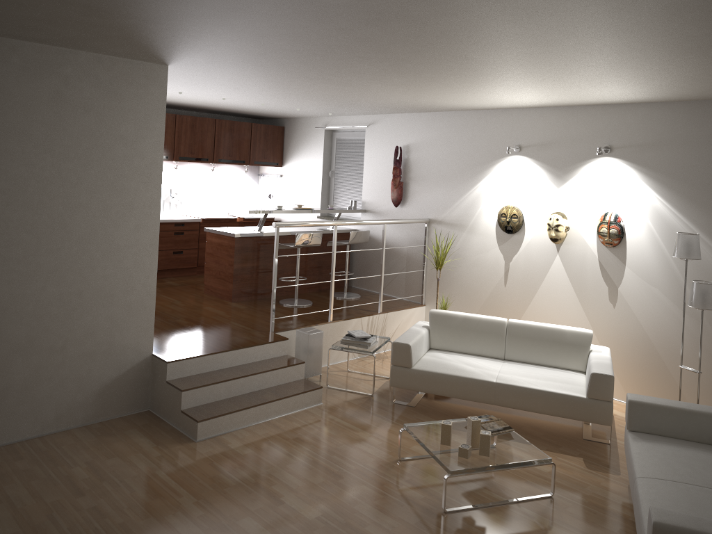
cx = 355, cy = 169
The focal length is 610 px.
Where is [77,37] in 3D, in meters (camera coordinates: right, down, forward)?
(-1.82, -0.87, 3.99)

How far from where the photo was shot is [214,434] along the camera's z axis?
4.52 meters

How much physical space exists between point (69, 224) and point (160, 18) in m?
1.96

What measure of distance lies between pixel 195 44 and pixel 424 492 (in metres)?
3.25

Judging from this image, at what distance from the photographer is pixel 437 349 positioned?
5.73m

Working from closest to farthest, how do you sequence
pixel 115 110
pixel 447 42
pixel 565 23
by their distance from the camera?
pixel 565 23, pixel 447 42, pixel 115 110

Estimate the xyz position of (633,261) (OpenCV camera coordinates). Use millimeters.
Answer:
(2582, 859, 5674)

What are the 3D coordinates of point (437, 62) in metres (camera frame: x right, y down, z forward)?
(0.56, -0.74, 4.20)

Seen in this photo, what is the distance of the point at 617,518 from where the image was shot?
3.69 m

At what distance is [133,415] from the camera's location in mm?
4817

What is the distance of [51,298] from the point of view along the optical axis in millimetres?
4398

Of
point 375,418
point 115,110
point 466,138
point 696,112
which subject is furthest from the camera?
point 466,138

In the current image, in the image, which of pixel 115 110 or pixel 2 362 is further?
pixel 115 110

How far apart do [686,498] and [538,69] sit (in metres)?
2.70

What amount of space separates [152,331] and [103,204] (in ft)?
3.68

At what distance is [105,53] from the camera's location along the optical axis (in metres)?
4.56

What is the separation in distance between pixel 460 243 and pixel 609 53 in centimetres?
379

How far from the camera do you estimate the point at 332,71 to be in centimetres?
481

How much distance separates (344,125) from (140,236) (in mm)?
4184

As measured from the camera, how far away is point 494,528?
3518mm

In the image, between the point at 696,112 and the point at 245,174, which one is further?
the point at 245,174

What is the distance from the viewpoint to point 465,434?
13.8ft

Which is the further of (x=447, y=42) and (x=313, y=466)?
(x=313, y=466)
